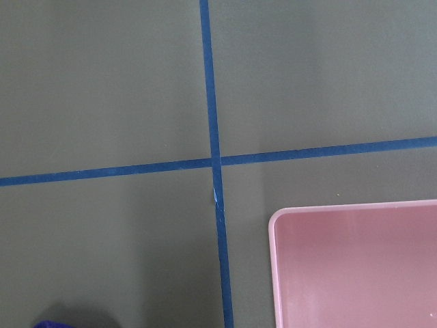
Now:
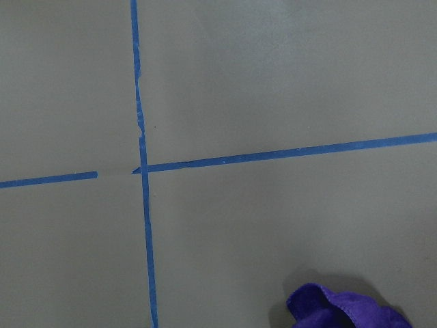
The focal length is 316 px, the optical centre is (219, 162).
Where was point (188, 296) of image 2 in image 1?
out of view
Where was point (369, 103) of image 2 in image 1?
[124, 128]
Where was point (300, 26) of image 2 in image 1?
[63, 44]
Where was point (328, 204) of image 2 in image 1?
[79, 234]
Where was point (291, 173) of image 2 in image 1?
[45, 200]
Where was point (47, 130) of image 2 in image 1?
out of view
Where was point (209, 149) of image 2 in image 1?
out of view
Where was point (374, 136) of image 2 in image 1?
[127, 162]
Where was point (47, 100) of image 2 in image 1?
out of view
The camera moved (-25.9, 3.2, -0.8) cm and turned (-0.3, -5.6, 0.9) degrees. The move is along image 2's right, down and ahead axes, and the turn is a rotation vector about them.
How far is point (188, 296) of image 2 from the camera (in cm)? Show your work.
Match in image 1: out of view, so can't triangulate
Depth by eye ≈ 41.7 cm
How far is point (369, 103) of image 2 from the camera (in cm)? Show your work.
Match in image 1: (124, 128)
Lens distortion: small
Corrected for the turn = (124, 128) rotated by (0.3, 5.6, -0.9) degrees = (156, 128)
Shift in x = 156 - 369 = -213 px
Pixels from centre = 156 - 219 = -63 px
Depth = (focal length × move right - pixels from centre × move ahead) / shift = (316 × (-25.9) - (-63) × (-0.8)) / (-213) = (-8184.4 - 50.4) / (-213) = -8234.8 / (-213) = 38.7 cm
